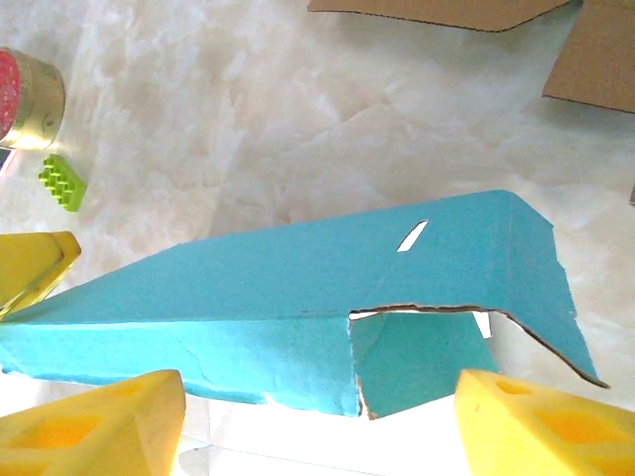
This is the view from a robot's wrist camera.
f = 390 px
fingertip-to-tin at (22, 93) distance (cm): 44
